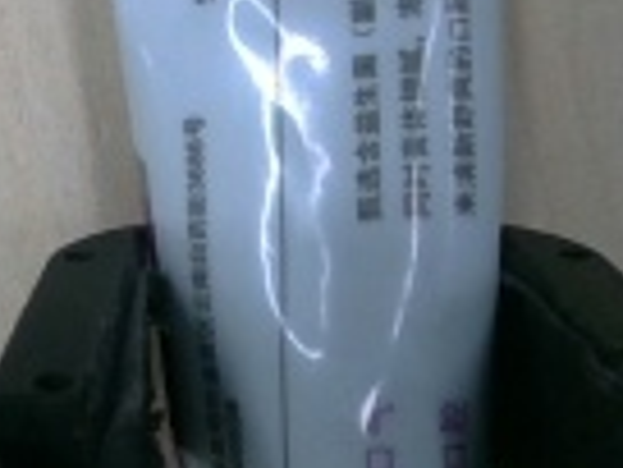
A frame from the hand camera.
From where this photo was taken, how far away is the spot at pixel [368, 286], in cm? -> Estimated at 8.0 centimetres.
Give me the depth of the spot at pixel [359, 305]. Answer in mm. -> Estimated at 80 millimetres.
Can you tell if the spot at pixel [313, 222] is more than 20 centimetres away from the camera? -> No.
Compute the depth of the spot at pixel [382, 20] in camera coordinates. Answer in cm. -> Estimated at 7.7 centimetres.
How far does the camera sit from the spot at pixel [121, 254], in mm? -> It's about 86 millimetres away.
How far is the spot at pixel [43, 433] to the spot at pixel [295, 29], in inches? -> 1.4 inches or so.
